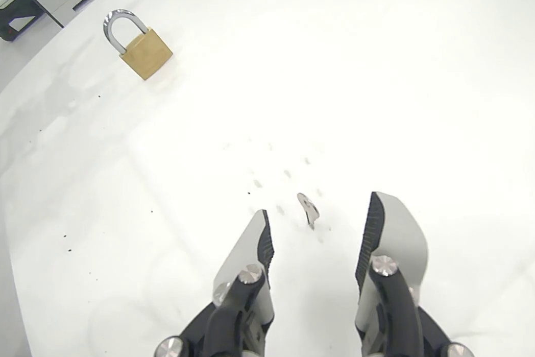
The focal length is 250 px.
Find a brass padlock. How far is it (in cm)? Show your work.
Location: (144, 52)
Edge pixels: (119, 56), (147, 27)
Size in the image = sqrt((147 - 119)^2 + (56 - 27)^2) = 40 px
Actual size: about 4.2 cm
Distance = focal length * actual size / size in the image = 250 * 4.2 / 40 = 26.2 cm
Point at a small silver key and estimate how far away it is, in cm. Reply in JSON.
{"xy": [308, 208], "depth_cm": 17.2}
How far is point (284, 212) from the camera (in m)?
0.18
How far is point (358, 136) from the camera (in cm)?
18.2
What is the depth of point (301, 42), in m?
0.22
